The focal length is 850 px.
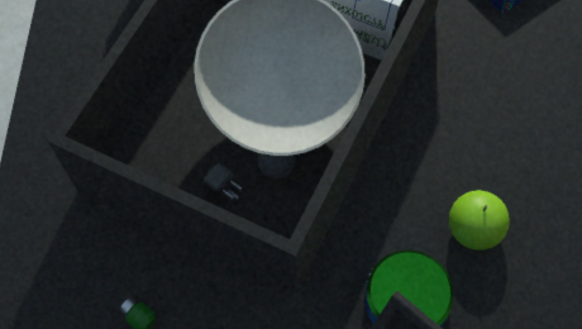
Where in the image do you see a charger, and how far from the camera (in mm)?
(220,182), 875 mm

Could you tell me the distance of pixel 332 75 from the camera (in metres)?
0.909

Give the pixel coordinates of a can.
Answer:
(413,282)

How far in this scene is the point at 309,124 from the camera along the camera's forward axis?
90.1 centimetres

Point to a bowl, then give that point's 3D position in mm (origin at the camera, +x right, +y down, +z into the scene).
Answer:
(278,71), at (-13, -100, 912)

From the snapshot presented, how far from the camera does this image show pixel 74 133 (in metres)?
0.821

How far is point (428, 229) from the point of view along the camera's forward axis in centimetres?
88.9

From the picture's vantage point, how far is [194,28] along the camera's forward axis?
3.260 ft

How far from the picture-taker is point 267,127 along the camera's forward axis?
0.901 meters

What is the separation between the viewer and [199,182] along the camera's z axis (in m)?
0.911
